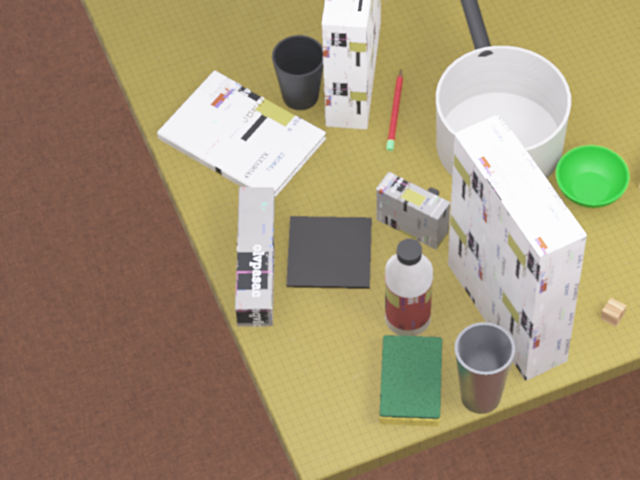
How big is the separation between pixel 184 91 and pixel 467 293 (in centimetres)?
48.8

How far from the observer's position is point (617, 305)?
2.486 meters

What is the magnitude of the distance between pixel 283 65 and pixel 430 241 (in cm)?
32.1

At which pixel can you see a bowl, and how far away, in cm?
[592,176], 261.4 cm

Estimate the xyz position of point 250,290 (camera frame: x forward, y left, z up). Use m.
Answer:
(2.487, 0.085, -0.062)

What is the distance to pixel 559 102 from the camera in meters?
2.623

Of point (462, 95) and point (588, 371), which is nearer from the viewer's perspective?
point (588, 371)

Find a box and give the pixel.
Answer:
(349,60)

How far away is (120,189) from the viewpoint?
3505 millimetres

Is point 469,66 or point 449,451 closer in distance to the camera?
point 469,66

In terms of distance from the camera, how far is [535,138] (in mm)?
2650

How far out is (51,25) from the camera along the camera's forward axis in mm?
3711

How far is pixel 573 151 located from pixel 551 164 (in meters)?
0.033

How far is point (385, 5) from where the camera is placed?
2.785 meters

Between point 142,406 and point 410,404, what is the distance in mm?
944

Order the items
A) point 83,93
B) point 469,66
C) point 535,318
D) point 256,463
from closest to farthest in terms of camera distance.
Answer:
point 535,318, point 469,66, point 256,463, point 83,93

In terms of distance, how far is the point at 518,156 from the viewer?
2299 millimetres

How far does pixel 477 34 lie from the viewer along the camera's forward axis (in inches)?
103.46

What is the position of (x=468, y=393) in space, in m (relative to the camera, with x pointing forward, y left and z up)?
(2.393, -0.175, -0.181)
